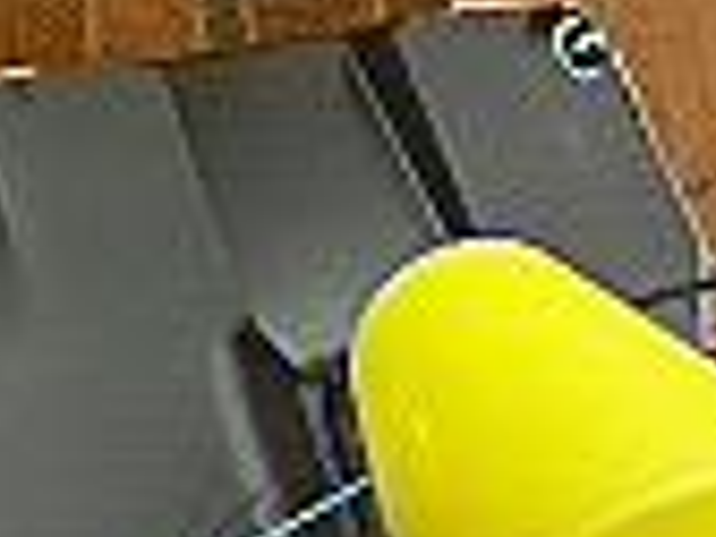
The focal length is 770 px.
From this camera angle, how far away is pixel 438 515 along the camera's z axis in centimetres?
12.5

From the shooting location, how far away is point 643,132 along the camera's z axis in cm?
71.1

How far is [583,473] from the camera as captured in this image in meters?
0.110

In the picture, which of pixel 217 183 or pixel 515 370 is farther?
pixel 217 183

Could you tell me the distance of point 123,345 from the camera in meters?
0.416

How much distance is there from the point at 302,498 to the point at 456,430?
327 millimetres

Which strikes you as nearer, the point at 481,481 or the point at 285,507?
the point at 481,481

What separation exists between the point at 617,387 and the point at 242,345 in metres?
0.340

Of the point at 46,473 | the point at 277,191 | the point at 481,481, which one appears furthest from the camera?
the point at 277,191

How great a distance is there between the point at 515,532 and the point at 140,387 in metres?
0.338

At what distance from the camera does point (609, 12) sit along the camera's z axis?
3.501 feet

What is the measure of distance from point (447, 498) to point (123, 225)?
1.115 feet

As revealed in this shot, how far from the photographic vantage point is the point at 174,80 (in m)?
0.462

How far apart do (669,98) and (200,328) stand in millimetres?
864

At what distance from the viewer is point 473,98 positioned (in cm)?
62.4

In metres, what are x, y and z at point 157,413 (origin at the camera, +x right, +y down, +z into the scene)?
(-0.110, 0.079, 0.417)

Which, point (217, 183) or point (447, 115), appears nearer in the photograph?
point (217, 183)

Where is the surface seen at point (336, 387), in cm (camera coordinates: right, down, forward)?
(-1.4, 7.0, 46.0)

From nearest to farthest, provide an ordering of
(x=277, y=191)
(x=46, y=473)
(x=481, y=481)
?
(x=481, y=481) → (x=46, y=473) → (x=277, y=191)

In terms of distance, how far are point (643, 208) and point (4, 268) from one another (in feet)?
1.761

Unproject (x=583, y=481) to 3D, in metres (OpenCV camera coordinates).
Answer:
(0.030, 0.028, 0.108)

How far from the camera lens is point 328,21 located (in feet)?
2.953

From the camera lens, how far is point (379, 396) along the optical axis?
15.7 centimetres
